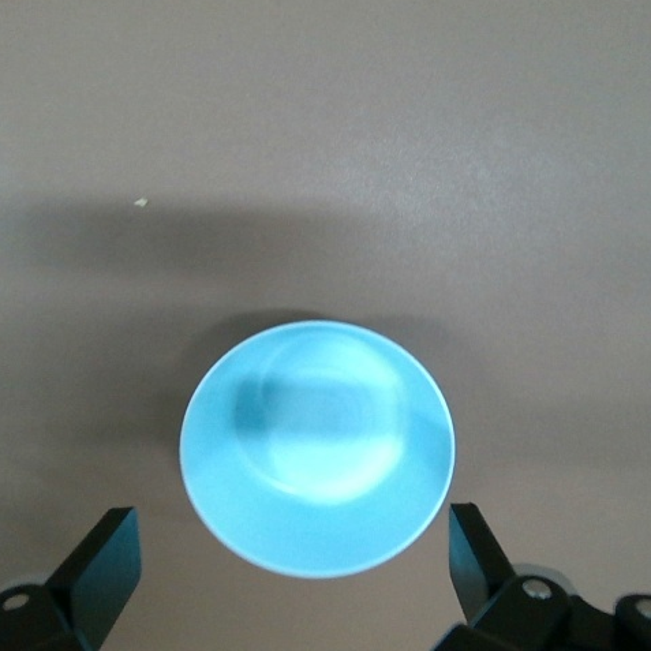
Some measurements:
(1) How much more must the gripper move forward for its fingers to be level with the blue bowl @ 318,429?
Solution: 11.1 cm
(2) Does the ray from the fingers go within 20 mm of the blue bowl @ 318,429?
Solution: Yes
